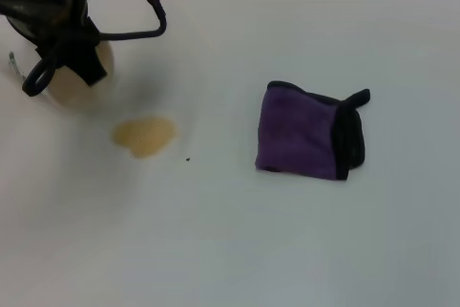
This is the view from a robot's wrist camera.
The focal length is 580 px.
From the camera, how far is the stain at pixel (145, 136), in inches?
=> 24.2
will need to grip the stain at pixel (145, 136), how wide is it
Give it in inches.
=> 2.5
